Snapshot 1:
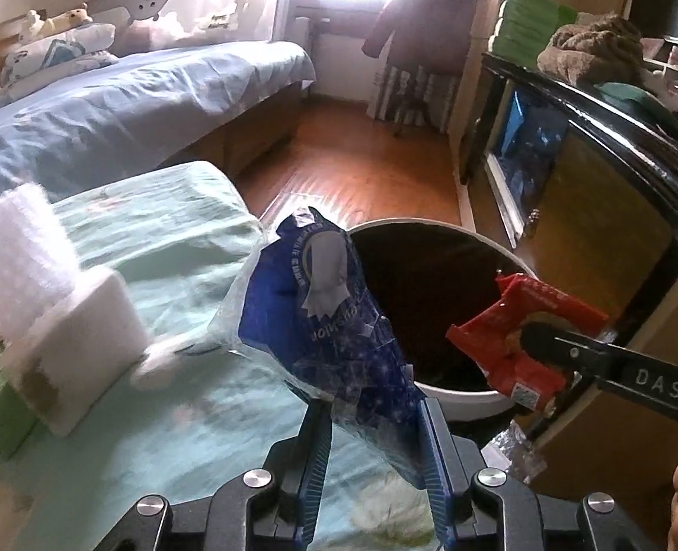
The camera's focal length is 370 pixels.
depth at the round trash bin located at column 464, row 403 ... 196 millimetres
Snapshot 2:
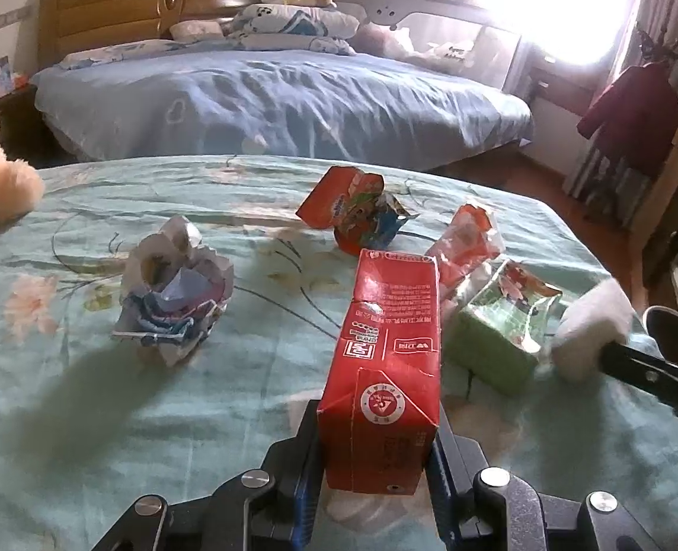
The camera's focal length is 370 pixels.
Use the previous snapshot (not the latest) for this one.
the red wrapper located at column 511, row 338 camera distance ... 176 millimetres
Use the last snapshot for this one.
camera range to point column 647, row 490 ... 126 millimetres
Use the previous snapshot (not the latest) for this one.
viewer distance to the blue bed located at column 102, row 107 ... 552 millimetres
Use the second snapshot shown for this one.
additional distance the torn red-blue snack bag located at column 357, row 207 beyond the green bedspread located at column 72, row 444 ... 133 millimetres
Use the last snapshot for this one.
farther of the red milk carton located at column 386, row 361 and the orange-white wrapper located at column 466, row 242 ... the orange-white wrapper
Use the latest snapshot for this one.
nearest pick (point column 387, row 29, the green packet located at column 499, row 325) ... the green packet located at column 499, row 325
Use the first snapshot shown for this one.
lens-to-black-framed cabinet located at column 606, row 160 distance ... 373 millimetres
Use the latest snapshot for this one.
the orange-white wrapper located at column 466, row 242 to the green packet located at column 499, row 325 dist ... 67 millimetres
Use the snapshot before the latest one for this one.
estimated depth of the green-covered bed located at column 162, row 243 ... 251 millimetres
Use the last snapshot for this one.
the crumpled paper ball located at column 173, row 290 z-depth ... 164 millimetres
